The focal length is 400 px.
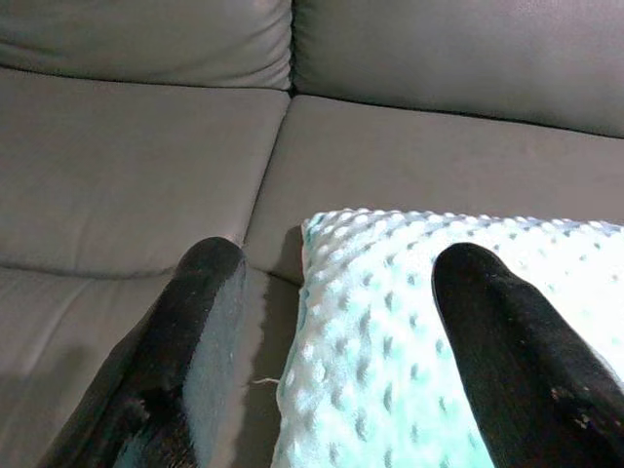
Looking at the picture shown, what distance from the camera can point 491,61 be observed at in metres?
0.458

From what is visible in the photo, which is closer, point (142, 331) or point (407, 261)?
point (142, 331)

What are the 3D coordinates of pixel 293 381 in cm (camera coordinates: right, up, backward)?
(-1.3, -8.8, -23.3)

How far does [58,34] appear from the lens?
0.459m

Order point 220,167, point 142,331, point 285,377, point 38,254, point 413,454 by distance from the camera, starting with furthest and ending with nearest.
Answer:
point 220,167
point 38,254
point 285,377
point 413,454
point 142,331

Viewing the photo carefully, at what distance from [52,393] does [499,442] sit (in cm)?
32.1

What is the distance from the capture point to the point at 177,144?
17.20 inches

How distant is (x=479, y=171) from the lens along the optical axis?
1.454ft

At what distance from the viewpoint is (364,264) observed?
0.267m

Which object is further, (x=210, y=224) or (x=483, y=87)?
(x=483, y=87)

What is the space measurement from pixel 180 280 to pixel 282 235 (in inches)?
11.96

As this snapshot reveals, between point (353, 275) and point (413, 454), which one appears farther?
point (353, 275)

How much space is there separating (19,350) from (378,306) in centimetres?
28.0

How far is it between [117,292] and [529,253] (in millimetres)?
327

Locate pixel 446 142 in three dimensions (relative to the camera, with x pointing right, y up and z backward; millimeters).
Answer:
(153, 106, -469)

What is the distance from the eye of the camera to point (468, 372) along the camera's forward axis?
0.086 meters

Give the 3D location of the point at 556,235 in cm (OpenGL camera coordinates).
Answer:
(17.0, -0.2, -28.0)

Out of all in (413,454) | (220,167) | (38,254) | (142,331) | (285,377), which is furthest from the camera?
(220,167)

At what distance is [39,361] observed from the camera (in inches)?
11.81

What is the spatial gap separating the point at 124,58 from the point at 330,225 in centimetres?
36.1

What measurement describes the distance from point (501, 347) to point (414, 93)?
1.547 feet

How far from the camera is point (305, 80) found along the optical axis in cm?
51.8

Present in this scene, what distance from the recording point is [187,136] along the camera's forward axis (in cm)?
44.6
